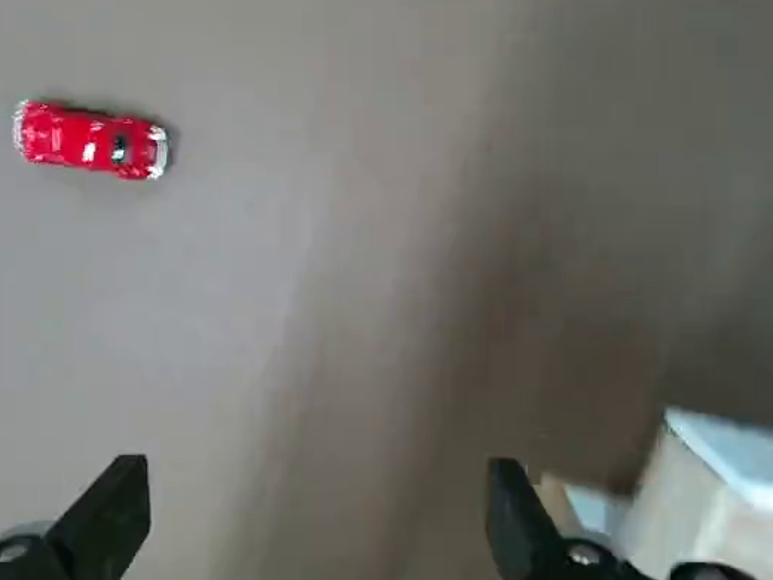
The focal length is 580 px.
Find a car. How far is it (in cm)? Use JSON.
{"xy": [92, 140], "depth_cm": 40.0}
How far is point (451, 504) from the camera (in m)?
0.50
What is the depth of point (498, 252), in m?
0.44
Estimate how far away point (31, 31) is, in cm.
42.2
